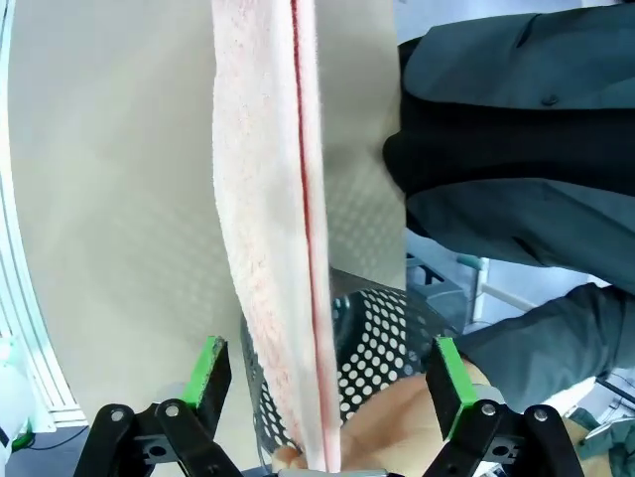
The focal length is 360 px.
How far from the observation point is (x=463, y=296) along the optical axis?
1.35 m

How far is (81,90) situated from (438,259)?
1.74 m

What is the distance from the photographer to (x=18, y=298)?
50.3 centimetres

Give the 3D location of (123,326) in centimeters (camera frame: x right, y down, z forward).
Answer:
(-28.4, 11.9, 45.8)

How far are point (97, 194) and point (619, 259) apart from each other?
649mm

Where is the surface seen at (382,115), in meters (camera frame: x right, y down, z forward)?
(0.101, -0.203, 0.536)

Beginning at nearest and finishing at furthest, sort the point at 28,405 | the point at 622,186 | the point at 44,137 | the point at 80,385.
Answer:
the point at 622,186
the point at 44,137
the point at 80,385
the point at 28,405

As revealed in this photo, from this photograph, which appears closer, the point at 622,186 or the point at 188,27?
the point at 622,186

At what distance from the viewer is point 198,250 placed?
0.48m

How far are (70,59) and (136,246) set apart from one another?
280mm

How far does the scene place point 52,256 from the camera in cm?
39.8

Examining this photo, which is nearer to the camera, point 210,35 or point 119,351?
point 210,35

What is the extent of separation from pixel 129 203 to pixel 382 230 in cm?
38.9

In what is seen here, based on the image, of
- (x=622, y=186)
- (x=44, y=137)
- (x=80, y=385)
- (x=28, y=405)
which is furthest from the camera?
(x=28, y=405)

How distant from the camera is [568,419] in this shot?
1.28 m

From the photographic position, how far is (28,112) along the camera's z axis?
342mm

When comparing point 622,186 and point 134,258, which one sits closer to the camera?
point 622,186

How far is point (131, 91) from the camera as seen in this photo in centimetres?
39.5

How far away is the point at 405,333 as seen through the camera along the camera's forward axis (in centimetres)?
48.0

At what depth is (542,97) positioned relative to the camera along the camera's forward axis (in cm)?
33.0

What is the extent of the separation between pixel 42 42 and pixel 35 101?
8.7cm

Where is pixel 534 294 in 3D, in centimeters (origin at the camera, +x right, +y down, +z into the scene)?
(149.7, 34.7, 216.4)

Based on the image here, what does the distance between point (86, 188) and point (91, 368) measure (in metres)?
0.27
